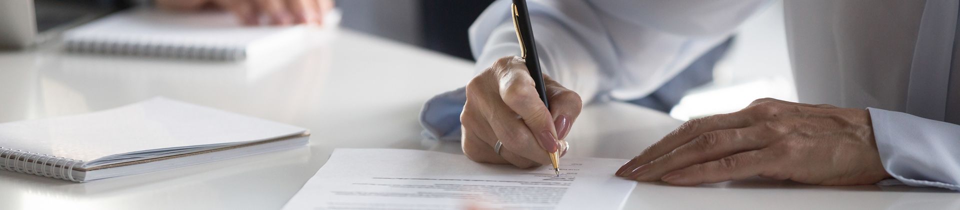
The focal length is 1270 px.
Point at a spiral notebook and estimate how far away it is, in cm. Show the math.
Pixel: (182, 35)
Edges: (63, 34), (305, 37)
Apparent span = √((305 - 63)² + (37 - 34)²) = 242 px
Actual span ≈ 22.0 cm
Distance = focal length · actual span / apparent span = 1270 · 22.0 / 242 = 115.5 cm
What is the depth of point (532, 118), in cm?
69.6
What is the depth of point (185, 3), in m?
1.278
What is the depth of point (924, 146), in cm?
69.3
